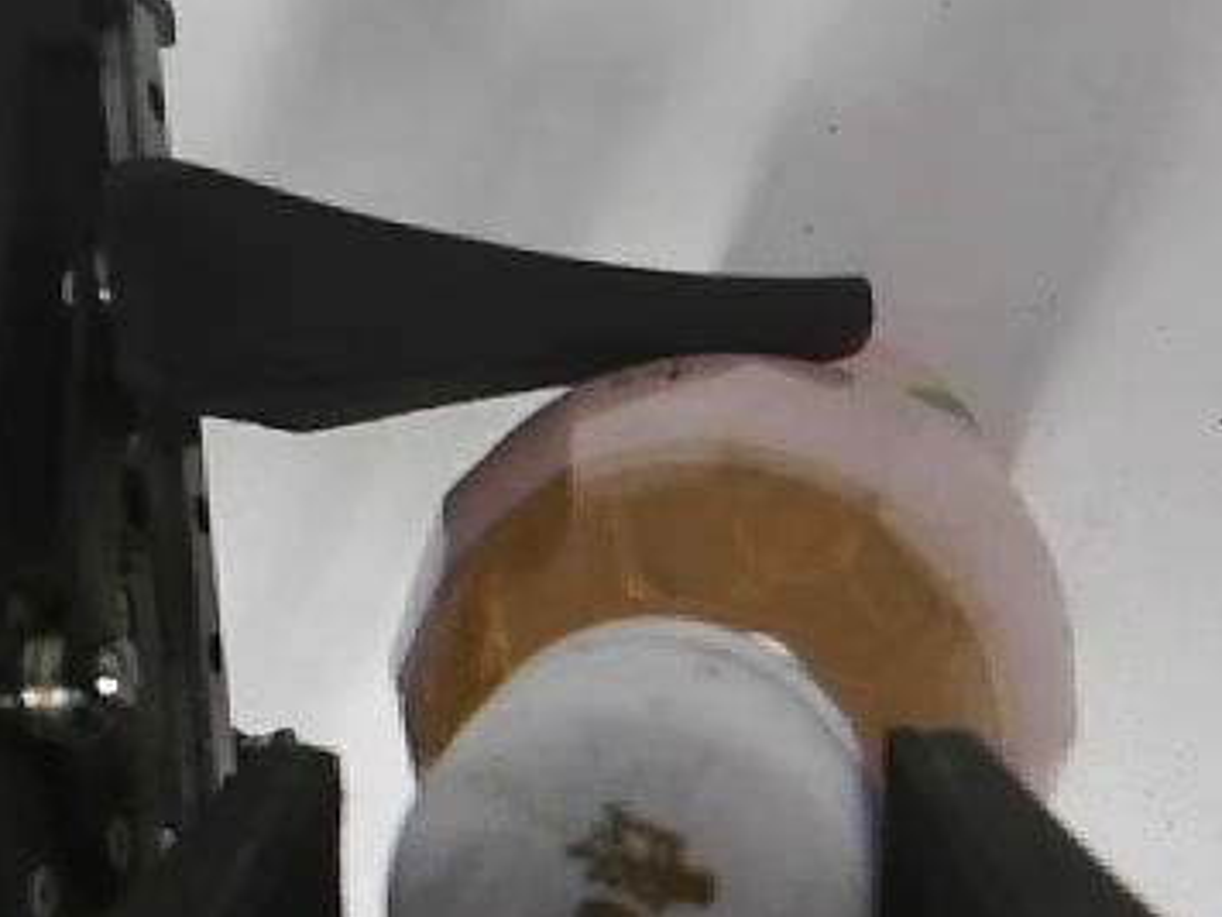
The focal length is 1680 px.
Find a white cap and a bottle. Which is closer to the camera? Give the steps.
White cap: pixel (633, 867), depth ≈ 9.7 cm
Bottle: pixel (725, 571), depth ≈ 13.5 cm
Depths: 9.7 < 13.5
Answer: white cap
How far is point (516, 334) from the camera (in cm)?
15.8
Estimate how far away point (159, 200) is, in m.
0.153
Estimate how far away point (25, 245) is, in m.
0.165
